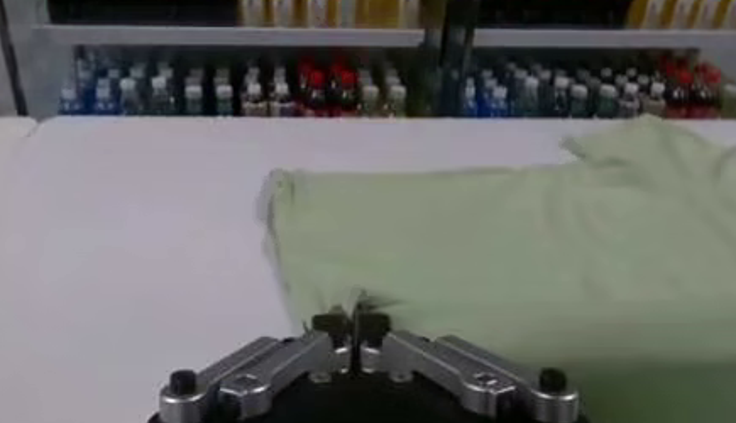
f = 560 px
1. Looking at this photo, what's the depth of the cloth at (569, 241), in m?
0.473
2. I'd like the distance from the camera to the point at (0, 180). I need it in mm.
467
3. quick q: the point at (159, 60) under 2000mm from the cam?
Yep.
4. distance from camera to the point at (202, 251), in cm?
41.4
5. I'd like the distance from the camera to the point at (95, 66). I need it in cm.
138.4
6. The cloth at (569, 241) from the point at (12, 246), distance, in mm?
436
